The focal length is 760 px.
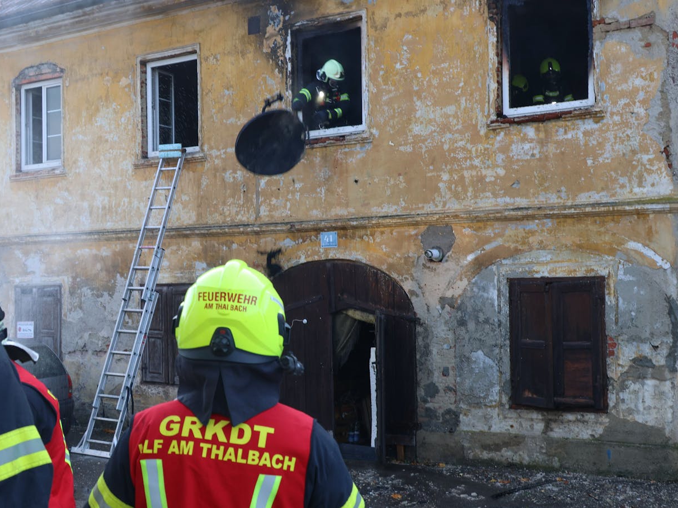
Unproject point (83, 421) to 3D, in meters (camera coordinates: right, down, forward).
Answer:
(-3.59, 2.35, 10.65)

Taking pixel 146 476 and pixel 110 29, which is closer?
pixel 146 476

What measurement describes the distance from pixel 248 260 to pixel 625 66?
16.0ft

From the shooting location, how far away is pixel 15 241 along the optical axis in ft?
36.9

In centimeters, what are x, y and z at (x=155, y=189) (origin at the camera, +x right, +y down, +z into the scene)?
(-233, -82, 965)

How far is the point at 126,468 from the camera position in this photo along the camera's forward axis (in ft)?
7.16

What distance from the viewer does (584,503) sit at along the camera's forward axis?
683cm

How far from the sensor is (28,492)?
6.59 feet

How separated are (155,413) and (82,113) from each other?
31.1 ft

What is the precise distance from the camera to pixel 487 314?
819 cm

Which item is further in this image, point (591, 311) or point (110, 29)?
point (110, 29)

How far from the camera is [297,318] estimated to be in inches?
362

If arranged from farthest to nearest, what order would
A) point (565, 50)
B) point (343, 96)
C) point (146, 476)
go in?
1. point (565, 50)
2. point (343, 96)
3. point (146, 476)

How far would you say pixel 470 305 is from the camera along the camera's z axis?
27.1 ft

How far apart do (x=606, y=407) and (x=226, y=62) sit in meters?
6.13

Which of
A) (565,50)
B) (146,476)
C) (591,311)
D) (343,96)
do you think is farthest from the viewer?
(565,50)

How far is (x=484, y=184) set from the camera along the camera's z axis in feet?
27.0

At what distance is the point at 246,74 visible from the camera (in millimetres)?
9576

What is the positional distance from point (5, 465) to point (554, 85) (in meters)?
8.17

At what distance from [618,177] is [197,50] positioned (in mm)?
5574

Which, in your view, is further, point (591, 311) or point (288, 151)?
point (288, 151)

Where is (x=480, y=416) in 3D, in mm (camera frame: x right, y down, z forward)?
(1532, 1759, 8189)

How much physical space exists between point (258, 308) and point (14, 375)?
0.69 meters
